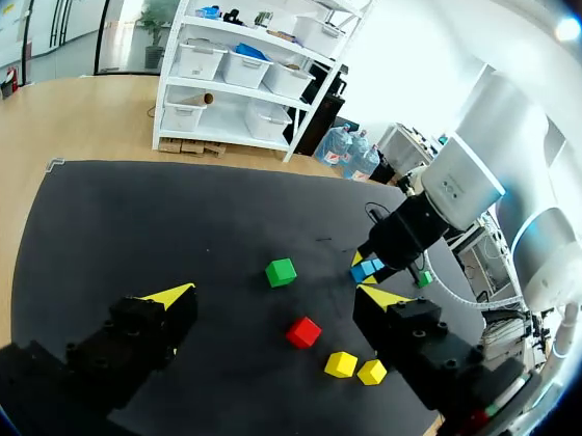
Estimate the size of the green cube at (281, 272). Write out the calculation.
True size ≈ 4.0 cm
Endpoints: (267, 277), (294, 268)
Size in pixels = √((294 − 267)² + (277 − 268)²) = 28 px
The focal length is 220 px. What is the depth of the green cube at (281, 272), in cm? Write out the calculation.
Distance from the camera = focal length × true size / size in pixels = 220 × 4.0 / 28 = 31.4 cm
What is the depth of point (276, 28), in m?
1.339
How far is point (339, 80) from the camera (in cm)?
168.2
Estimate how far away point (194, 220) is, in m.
0.324
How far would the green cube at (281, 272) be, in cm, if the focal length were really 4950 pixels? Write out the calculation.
Distance from the camera = focal length × true size / size in pixels = 4950 × 4.0 / 28 = 707.1 cm
